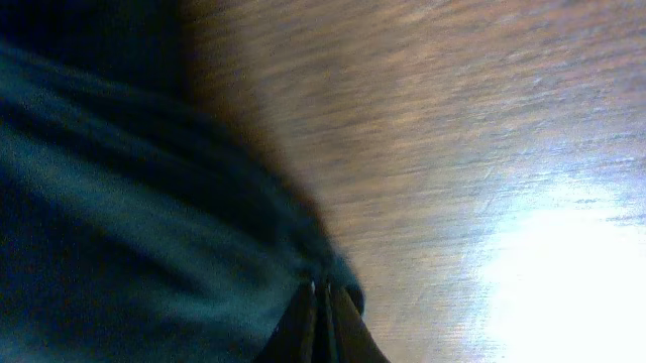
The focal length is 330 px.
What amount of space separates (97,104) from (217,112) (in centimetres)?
3.9

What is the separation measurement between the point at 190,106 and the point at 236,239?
0.045 m

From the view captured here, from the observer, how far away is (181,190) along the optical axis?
4.24 inches

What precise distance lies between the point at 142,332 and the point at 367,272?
9.8 centimetres

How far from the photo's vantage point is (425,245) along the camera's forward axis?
0.098 meters

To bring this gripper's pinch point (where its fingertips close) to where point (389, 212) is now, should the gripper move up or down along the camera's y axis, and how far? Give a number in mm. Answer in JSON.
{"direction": "up", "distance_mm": 25}

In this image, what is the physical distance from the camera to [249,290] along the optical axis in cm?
11.5

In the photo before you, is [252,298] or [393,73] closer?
[393,73]

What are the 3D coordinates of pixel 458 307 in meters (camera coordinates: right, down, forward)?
(0.044, 0.040, 0.102)

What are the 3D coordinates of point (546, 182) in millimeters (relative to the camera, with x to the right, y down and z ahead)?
(59, 0, 84)

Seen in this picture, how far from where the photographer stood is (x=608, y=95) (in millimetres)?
75

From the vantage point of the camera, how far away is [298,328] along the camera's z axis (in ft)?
0.215

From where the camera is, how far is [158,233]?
114mm

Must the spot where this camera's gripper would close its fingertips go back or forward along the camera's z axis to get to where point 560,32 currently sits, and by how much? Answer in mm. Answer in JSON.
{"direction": "back", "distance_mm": 21}

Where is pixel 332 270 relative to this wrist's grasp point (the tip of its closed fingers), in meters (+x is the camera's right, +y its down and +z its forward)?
(0.004, -0.005, 0.012)

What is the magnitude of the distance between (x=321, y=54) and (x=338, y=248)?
58 millimetres

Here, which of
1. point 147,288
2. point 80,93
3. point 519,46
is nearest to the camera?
point 519,46

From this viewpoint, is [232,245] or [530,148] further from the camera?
[232,245]

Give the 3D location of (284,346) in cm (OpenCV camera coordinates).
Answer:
(-0.7, 3.0, 5.9)

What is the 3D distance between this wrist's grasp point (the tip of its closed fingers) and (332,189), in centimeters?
3.3

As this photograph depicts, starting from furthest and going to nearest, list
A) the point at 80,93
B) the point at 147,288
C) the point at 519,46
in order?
the point at 147,288
the point at 80,93
the point at 519,46

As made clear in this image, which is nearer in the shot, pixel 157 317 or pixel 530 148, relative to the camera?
pixel 530 148

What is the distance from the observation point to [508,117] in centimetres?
8.1

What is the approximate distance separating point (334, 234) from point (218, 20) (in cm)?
7.0

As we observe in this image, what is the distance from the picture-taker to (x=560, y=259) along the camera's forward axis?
9.0 centimetres

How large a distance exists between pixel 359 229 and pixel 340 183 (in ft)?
0.053

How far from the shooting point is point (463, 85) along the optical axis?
0.081 meters
